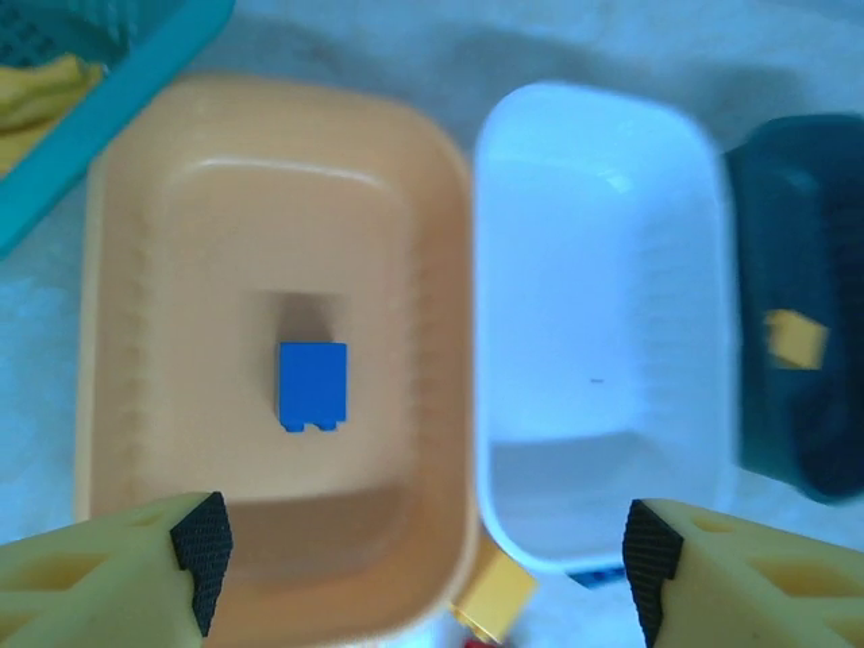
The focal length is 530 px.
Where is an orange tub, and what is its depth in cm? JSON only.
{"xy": [267, 212], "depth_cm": 28.1}
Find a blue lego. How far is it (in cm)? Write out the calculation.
Location: (311, 367)
Edge pixels: (311, 343), (311, 423)
Span in the image = 423 - 343 = 80 px
Physical span ≈ 3.8 cm
Depth = focal length × physical span / span in the image = 530 × 3.8 / 80 = 25.2 cm
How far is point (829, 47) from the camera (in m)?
0.439
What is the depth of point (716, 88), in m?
0.396
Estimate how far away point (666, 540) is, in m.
0.080
